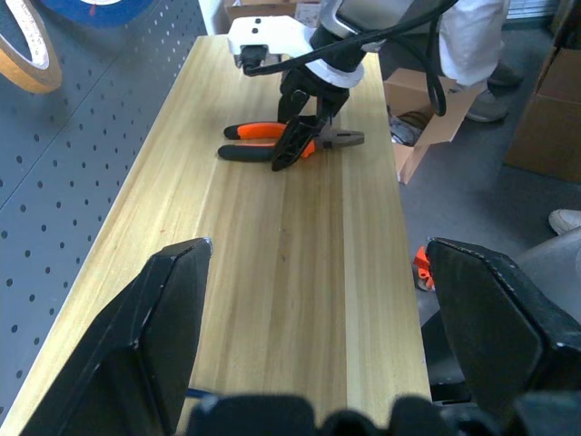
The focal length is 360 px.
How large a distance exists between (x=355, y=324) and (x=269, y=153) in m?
0.186

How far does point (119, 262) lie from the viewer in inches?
12.06

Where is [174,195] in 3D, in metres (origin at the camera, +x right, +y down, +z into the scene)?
(-0.113, -0.023, 0.349)

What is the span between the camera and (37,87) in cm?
23.3

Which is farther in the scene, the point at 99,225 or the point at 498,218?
the point at 498,218

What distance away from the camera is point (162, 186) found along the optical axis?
0.357m

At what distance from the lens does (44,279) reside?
26.5cm

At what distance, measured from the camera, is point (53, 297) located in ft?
0.898

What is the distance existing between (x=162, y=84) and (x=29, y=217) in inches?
10.16

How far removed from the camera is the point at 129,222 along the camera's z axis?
33.3 centimetres

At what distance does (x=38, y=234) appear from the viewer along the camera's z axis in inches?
10.27

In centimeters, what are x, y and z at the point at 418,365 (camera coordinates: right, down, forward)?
(8.5, 9.8, 23.9)

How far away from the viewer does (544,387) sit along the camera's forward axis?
0.062 metres

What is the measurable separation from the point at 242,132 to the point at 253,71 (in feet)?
0.295

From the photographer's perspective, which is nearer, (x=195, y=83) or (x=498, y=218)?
(x=195, y=83)

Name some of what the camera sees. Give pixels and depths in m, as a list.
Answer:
- pliers (264, 136): 0.382 m

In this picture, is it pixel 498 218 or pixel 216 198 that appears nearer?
pixel 216 198

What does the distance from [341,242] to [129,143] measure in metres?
0.247
